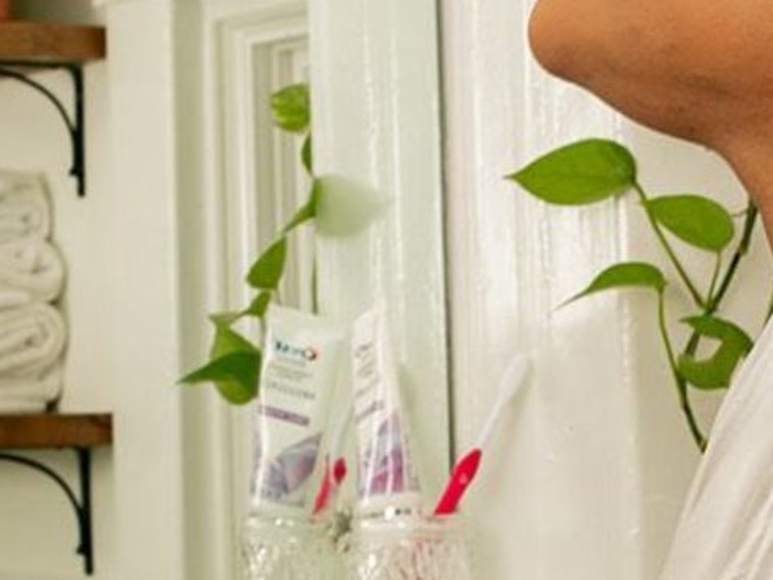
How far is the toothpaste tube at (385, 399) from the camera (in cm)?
165.1
